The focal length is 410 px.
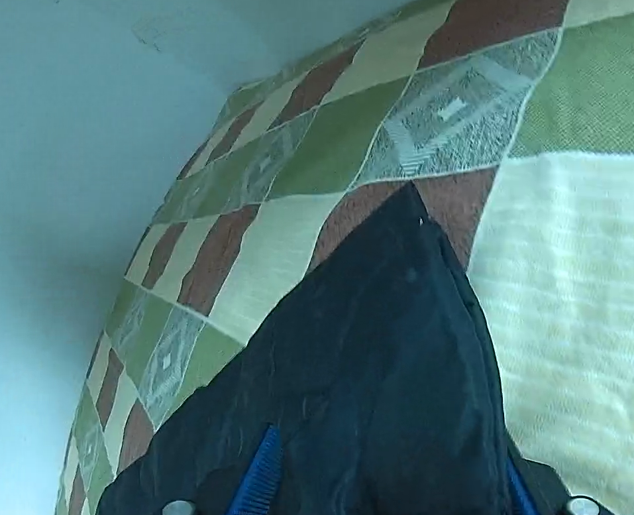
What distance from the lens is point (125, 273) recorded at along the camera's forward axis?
0.756m

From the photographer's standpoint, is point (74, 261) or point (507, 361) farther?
point (74, 261)

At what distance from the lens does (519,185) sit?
0.490ft

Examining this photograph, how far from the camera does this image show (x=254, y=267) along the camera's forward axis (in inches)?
11.73

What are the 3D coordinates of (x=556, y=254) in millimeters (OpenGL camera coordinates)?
(80, 3, -120)

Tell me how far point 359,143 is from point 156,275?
37.9cm

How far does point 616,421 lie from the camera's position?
0.078 metres

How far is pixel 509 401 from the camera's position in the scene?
10.7 cm

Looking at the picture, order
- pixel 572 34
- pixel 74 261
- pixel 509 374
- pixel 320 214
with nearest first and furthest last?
pixel 509 374
pixel 572 34
pixel 320 214
pixel 74 261

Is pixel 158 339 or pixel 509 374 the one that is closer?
pixel 509 374

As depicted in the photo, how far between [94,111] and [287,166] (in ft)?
2.002

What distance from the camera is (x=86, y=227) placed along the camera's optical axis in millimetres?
712

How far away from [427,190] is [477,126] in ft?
0.145

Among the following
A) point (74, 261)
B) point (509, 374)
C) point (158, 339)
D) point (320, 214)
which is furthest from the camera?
point (74, 261)

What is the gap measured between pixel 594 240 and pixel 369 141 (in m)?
0.179

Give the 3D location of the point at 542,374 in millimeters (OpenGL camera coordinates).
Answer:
(66, -33, -103)

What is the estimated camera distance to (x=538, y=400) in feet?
0.327

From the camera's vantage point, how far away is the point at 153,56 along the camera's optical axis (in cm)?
76.8

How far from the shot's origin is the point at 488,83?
20.5cm

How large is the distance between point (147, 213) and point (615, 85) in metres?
0.793

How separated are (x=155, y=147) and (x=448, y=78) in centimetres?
69.2

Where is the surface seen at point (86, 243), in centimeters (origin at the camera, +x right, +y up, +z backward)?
(-45.5, 4.5, -71.2)
